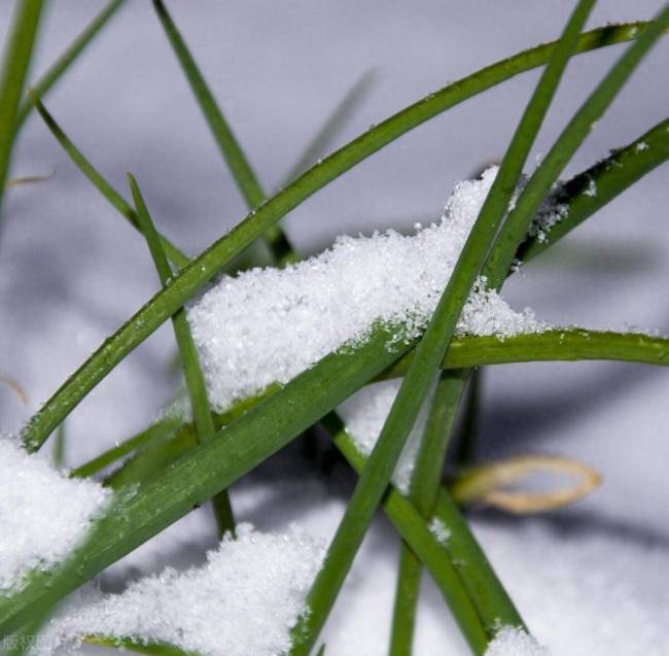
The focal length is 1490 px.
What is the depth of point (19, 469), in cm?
23.0
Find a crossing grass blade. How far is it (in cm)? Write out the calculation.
Pixel: (275, 214)
Endpoints: (23, 436), (640, 24)
Size in the image = sqrt((640 - 23)^2 + (436 - 24)^2) = 742 px
Real size ≈ 11.0 cm
Distance from the camera = focal length * real size / size in the image = 1490 * 11.0 / 742 = 22.1 cm
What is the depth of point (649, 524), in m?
0.299
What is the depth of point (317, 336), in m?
0.240
